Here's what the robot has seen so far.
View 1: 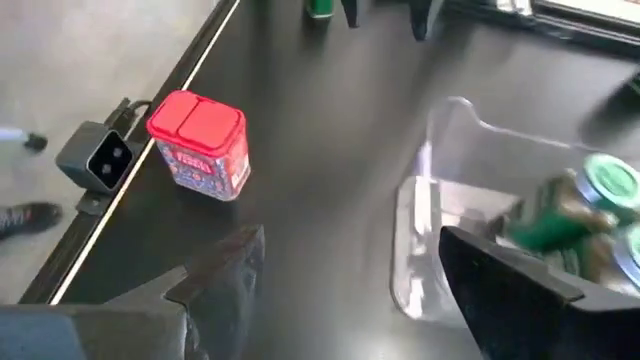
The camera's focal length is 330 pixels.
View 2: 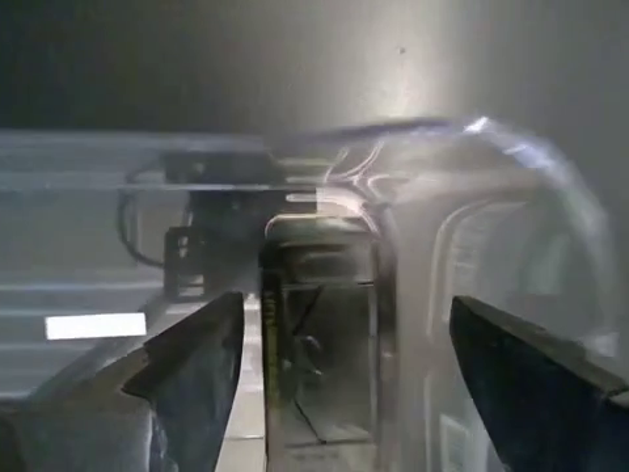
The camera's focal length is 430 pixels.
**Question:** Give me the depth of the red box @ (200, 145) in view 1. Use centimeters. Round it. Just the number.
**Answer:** 25

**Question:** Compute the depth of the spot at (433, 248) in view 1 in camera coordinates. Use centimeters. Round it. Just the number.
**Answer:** 32

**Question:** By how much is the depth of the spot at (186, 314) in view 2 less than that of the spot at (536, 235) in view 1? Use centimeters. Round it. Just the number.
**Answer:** 11

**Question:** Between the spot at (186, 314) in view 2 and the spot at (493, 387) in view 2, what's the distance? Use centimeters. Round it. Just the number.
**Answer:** 12

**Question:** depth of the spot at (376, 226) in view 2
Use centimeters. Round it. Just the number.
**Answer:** 18

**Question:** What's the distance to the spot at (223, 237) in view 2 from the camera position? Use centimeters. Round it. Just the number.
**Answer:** 17

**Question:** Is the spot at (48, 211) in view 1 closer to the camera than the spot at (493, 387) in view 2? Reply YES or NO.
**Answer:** NO.

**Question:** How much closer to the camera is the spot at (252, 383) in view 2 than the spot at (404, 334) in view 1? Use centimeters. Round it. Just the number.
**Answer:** 10

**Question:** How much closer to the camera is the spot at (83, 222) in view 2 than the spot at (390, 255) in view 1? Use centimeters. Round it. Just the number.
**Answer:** 14

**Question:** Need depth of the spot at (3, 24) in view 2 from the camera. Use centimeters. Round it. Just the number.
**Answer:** 16

